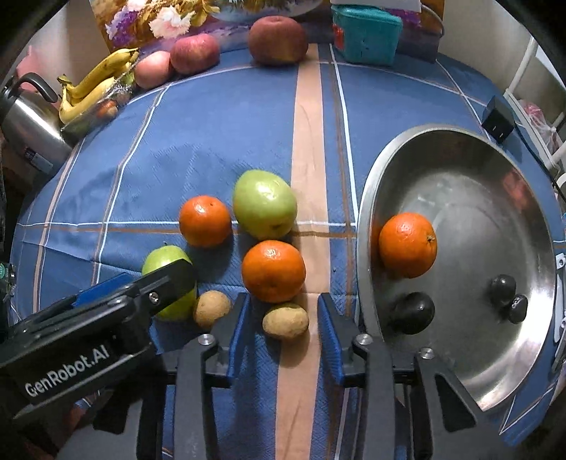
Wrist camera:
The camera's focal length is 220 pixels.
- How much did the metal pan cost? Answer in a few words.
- Can't tell from the photo.
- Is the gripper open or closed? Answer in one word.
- Open
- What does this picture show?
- A black robotic gripper reaches over a table with a blue striped cloth, where fruits and small potatoes lie beside a metal pan holding an orange fruit and some dark oval items.
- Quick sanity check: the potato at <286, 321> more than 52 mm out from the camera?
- Yes
